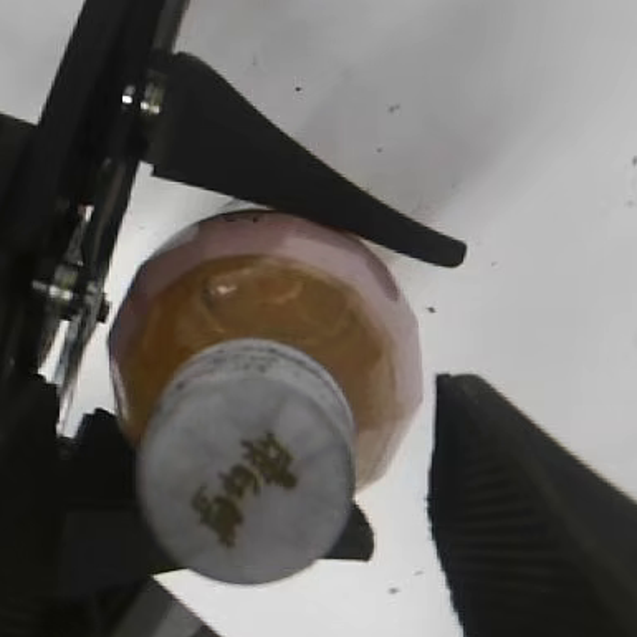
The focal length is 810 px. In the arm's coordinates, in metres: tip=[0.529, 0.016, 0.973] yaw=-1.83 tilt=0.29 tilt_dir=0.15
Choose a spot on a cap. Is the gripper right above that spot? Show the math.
Cap: at (244, 482)
Spot straight below the gripper: (249, 439)
Error right in the image ≈ 0.001 m
Error up in the image ≈ 0.002 m
Image right, in the arm's axes = (cos(yaw), sin(yaw)) = (cos(-1.83), sin(-1.83)) = (-0.256, -0.967)
Image up, in the arm's axes = (-sin(yaw), cos(yaw)) = (0.967, -0.256)
Move = error right × image right + error up × image up = 0.001 × (-0.256, -0.967) + 0.002 × (0.967, -0.256) = (0.002, -0.001) m
Target = tip + move = (0.529, 0.016) + (0.002, -0.001) = (0.531, 0.015) m
Length of the move = √(0.002² + (-0.001)²) = 0.002 m
Lined up (within 0.02 m)? 0.002 < 0.02, so yes
